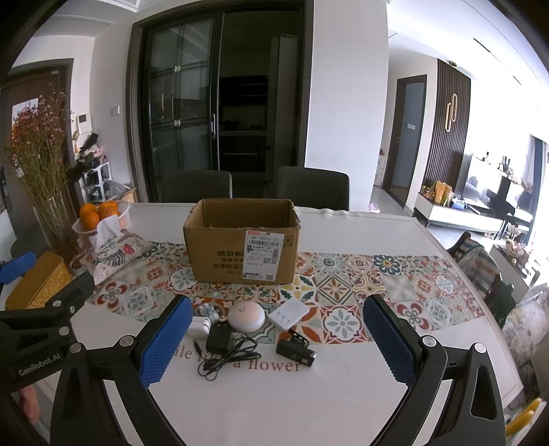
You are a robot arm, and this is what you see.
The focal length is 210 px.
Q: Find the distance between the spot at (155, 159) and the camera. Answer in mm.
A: 1664 mm.
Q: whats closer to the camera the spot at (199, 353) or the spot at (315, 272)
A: The spot at (199, 353).
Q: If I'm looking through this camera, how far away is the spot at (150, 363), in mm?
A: 62 mm.
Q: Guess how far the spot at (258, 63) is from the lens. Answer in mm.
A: 2151 mm.
